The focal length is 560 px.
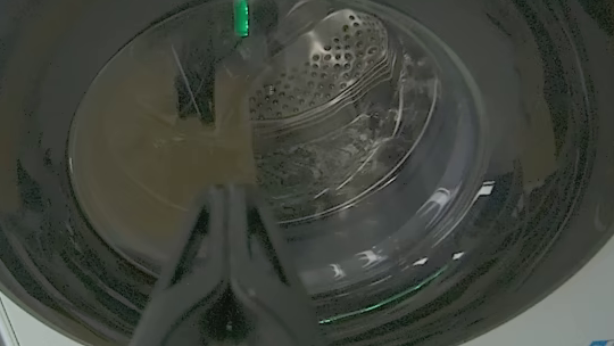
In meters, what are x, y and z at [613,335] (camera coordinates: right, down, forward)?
(0.316, 0.169, 0.632)

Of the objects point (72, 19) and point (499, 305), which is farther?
point (499, 305)

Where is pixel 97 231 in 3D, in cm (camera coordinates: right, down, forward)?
(-16.8, 4.7, 43.3)

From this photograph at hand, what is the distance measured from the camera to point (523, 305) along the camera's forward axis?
0.509m

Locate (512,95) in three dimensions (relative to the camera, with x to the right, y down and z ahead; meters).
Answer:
(0.129, -0.050, 0.382)

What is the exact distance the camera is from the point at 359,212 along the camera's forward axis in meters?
0.517

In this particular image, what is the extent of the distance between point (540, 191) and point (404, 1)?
0.191 meters

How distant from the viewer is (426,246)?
19.55 inches

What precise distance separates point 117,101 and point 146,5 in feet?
0.329

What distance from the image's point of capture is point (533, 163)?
1.369 feet

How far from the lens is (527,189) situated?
43.4 centimetres

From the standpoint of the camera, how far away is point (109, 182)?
0.420 meters

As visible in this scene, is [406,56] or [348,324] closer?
[406,56]

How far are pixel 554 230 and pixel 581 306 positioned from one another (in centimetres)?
17.9

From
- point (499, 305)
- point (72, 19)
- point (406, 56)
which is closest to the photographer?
point (72, 19)

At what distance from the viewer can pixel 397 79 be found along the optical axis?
0.418m

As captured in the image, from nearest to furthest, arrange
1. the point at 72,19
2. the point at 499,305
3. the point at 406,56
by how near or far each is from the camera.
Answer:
the point at 72,19, the point at 406,56, the point at 499,305

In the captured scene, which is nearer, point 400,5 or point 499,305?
point 400,5

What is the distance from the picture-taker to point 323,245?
531mm

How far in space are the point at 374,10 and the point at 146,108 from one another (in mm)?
175

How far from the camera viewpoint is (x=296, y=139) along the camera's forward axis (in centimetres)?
46.8

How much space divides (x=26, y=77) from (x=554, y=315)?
53.1 centimetres
